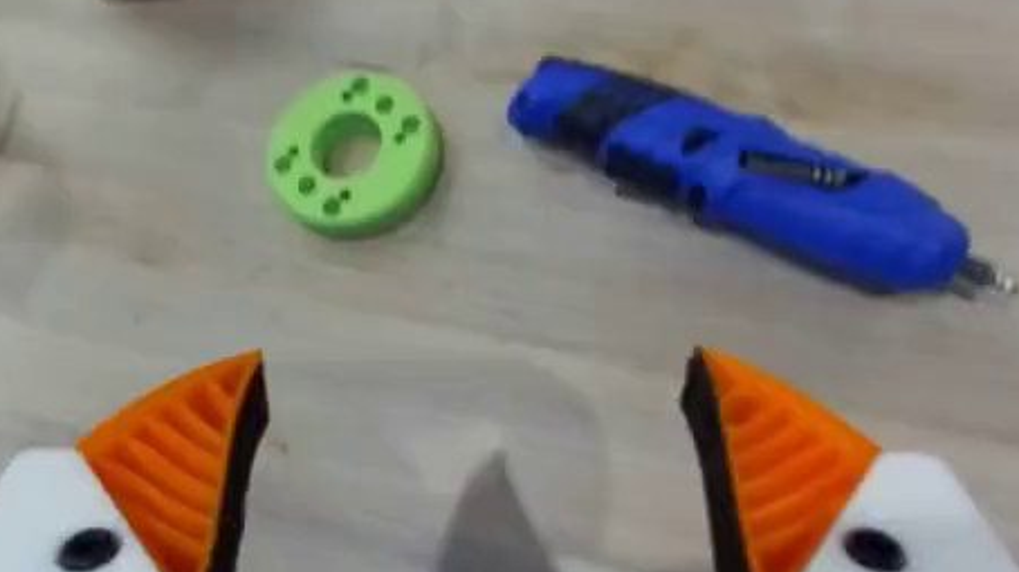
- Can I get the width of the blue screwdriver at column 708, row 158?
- 1.8 in
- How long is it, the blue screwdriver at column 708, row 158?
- 9.1 in
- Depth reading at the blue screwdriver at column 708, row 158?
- 13.9 in
